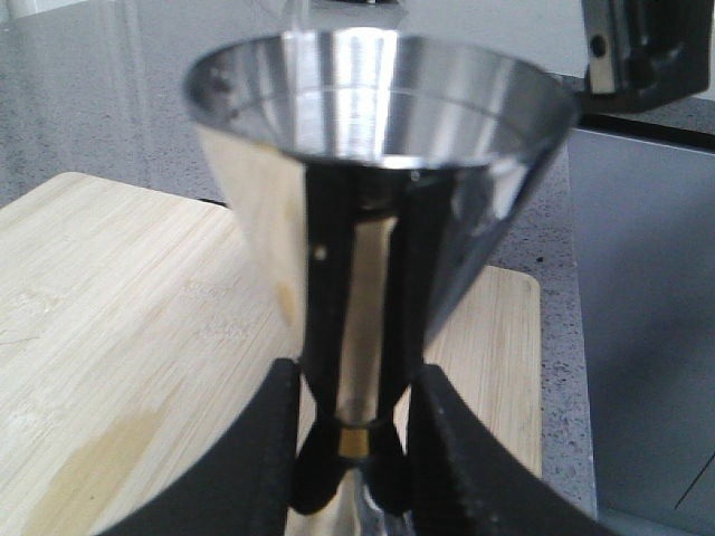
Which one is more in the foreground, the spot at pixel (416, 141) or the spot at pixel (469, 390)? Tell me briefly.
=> The spot at pixel (416, 141), by the look of it.
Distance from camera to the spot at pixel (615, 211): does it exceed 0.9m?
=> nope
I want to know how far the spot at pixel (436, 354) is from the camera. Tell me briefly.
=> I'd say 0.228m.
